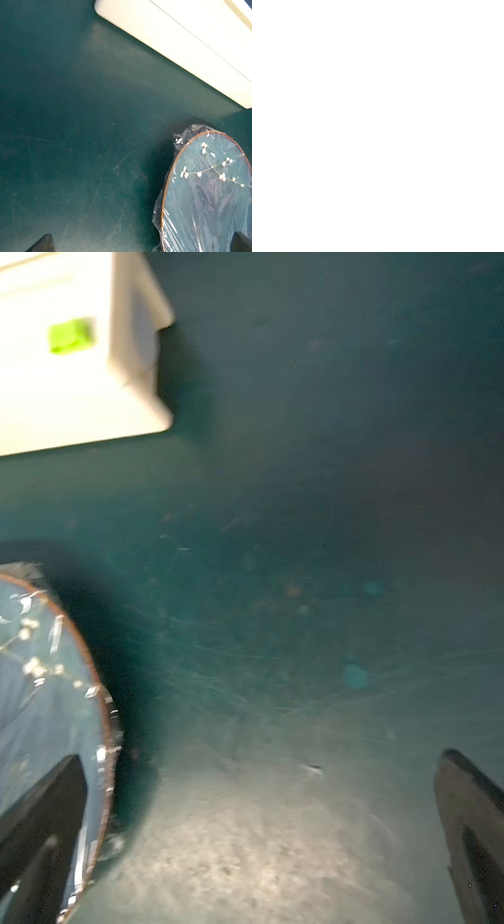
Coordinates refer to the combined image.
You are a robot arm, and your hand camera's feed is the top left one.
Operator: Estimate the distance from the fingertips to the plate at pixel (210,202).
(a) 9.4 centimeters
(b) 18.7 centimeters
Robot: (b)
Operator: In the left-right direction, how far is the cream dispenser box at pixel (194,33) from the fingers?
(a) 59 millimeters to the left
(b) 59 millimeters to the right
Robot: (b)
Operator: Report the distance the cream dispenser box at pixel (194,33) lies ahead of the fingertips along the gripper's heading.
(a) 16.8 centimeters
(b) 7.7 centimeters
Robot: (a)
